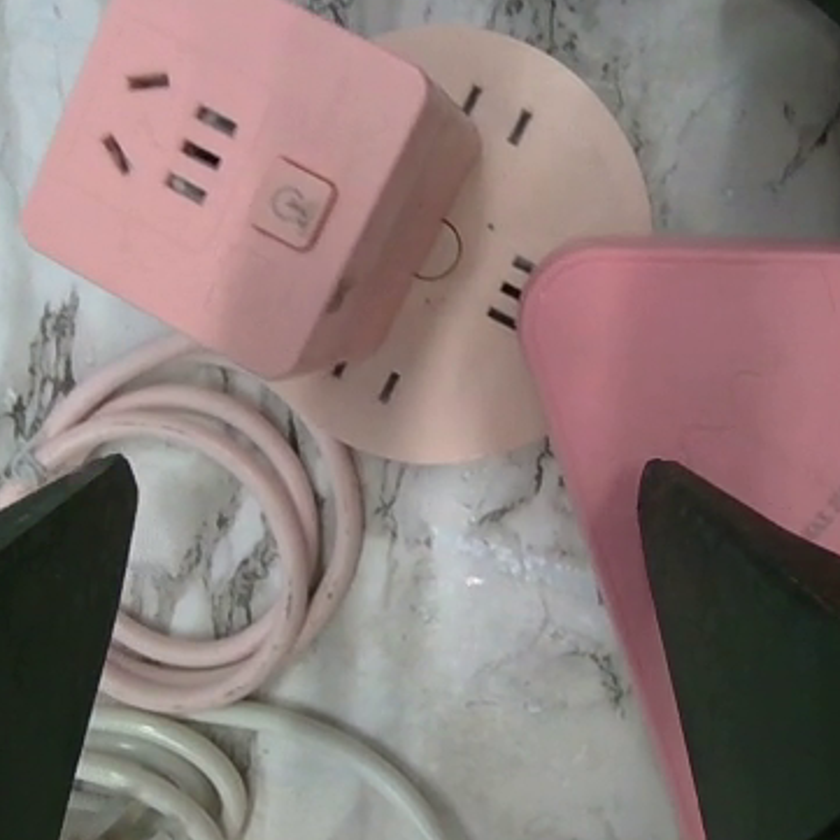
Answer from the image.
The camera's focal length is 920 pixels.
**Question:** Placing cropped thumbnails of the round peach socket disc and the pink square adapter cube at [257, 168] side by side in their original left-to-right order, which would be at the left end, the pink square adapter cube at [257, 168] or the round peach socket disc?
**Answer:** The pink square adapter cube.

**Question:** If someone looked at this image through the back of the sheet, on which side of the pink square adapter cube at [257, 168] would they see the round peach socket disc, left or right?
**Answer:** Left.

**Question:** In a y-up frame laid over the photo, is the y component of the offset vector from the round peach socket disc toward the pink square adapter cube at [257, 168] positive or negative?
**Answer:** Positive.

